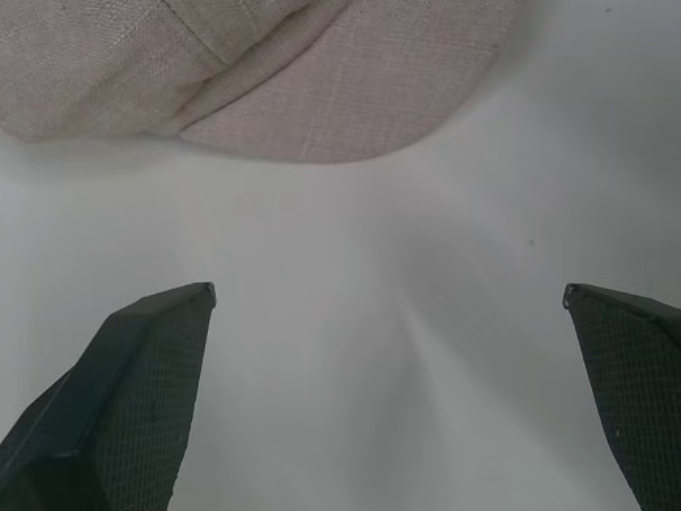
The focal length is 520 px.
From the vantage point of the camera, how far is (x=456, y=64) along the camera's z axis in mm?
189

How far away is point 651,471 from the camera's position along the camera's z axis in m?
0.07

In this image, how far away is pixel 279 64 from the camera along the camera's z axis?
0.19 metres

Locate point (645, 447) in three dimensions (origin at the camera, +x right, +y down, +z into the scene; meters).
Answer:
(0.045, 0.029, 0.076)

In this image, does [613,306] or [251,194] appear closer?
[613,306]

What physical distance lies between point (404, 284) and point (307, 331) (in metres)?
0.04

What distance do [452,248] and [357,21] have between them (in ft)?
0.29

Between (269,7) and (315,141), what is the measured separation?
5.3 cm

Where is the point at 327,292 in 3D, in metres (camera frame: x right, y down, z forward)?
(-0.005, 0.013, 0.179)

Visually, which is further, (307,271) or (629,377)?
(307,271)

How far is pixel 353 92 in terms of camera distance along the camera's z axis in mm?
193

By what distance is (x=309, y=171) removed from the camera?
0.20m

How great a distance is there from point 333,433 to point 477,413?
0.04 meters

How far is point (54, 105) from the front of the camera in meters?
0.17

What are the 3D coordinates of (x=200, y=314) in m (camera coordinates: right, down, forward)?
(-0.025, 0.011, 0.094)

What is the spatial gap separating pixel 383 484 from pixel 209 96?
14.6 centimetres

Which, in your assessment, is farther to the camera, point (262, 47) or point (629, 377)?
point (262, 47)

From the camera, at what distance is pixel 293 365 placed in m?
0.17

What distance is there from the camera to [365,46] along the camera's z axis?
18.9 cm

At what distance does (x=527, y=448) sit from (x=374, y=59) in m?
0.14

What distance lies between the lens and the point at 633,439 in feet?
0.26
